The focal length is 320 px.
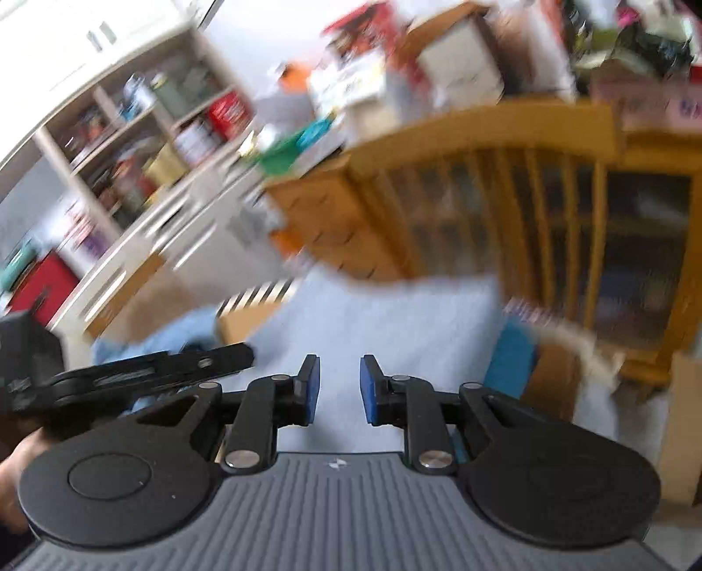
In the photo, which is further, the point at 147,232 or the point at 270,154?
the point at 147,232

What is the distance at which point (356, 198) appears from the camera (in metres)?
0.79

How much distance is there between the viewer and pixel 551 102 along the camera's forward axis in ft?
0.87

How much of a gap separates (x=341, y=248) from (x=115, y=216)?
989mm

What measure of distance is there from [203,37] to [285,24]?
1.952ft

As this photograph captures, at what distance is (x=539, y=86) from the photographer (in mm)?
440

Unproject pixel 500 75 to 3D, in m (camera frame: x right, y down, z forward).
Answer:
(0.264, -0.361, 0.409)

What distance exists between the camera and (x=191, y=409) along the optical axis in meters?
0.07

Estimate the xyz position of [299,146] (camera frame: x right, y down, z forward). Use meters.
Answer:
(-0.112, -0.389, 0.809)

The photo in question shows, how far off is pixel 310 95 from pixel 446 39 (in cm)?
50.9

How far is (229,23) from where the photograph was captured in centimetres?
100.2

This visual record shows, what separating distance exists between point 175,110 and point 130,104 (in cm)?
22.0

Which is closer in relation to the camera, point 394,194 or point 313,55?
point 394,194

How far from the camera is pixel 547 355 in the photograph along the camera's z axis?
1.390 feet

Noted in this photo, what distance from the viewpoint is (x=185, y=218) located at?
123.8cm

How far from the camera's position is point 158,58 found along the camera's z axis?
108.4 centimetres

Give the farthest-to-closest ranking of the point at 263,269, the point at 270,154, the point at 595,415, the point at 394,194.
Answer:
the point at 263,269, the point at 270,154, the point at 394,194, the point at 595,415
